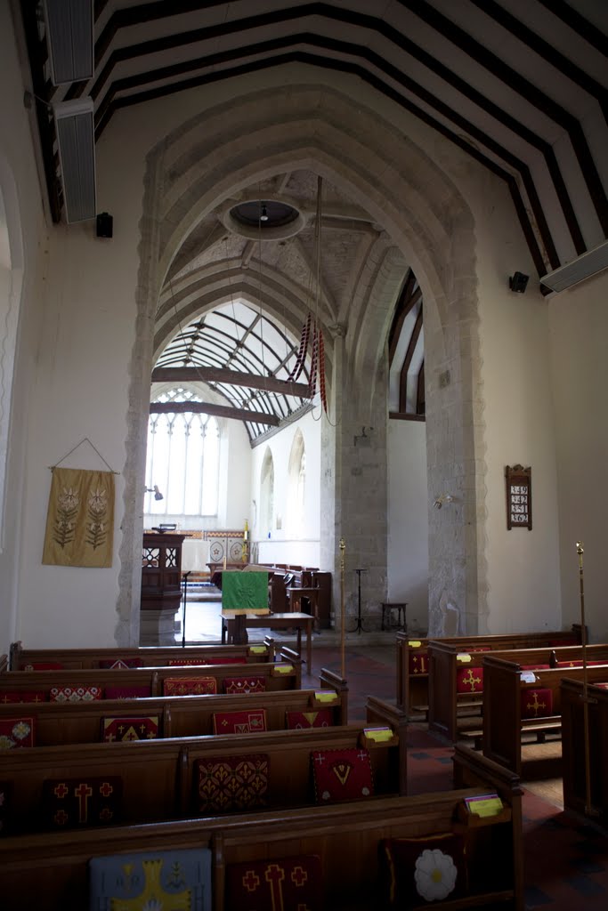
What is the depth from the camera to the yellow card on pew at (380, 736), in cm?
256.2
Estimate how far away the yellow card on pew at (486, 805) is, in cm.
197.1
